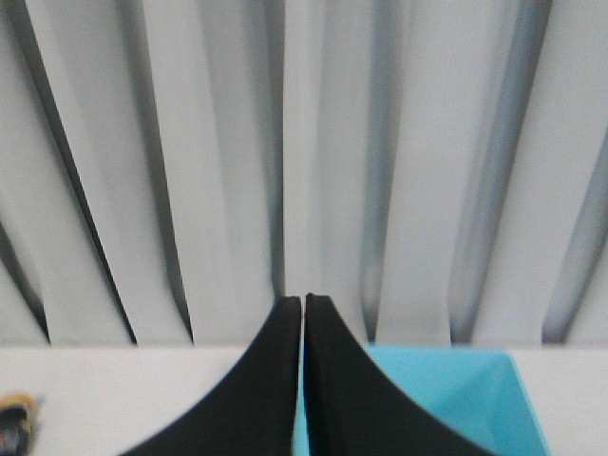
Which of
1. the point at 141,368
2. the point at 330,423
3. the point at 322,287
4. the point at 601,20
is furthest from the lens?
the point at 141,368

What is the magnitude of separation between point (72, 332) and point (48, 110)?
31.1 cm

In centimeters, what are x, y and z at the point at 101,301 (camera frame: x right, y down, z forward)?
(-25.6, 10.8, 60.4)

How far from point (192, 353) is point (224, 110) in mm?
347

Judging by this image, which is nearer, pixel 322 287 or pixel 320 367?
pixel 320 367

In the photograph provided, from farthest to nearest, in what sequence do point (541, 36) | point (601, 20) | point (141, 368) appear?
point (141, 368) > point (541, 36) > point (601, 20)

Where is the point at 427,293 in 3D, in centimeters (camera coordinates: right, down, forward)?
(15.4, 9.2, 56.8)

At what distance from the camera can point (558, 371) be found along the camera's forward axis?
1.867 ft

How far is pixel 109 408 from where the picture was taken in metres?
0.564

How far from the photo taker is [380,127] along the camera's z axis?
0.492 meters

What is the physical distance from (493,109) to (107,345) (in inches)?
22.39

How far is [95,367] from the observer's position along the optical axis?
62.0 cm

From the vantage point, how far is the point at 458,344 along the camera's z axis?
0.647m

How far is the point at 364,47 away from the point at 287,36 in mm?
78

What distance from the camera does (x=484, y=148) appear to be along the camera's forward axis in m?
0.474

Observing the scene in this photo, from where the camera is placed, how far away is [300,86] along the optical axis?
0.425 meters

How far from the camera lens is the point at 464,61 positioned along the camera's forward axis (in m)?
0.419

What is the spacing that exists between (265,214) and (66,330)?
33.9 cm

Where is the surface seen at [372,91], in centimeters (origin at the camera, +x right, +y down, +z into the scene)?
(7.2, -12.5, 46.8)

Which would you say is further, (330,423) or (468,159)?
(468,159)

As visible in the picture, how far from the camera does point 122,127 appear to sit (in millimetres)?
477

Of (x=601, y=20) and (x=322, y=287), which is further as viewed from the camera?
(x=322, y=287)

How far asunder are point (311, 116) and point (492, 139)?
0.189 m
